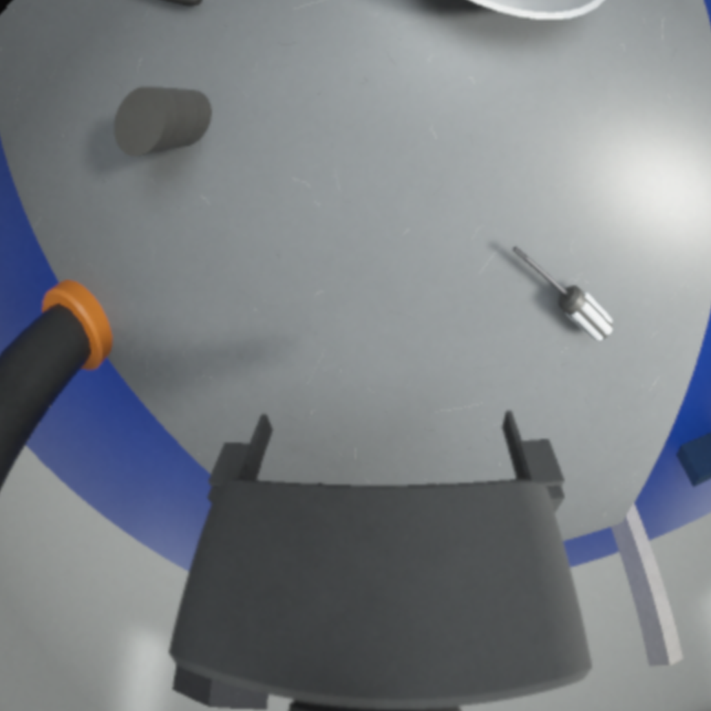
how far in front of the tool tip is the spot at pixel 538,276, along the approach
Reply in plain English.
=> Something like 3.7 inches.
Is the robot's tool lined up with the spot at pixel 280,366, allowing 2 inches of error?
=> no
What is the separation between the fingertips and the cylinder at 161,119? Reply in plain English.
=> Looks like 7.1 inches.
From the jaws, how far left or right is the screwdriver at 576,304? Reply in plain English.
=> Close to 4.7 inches to the right.
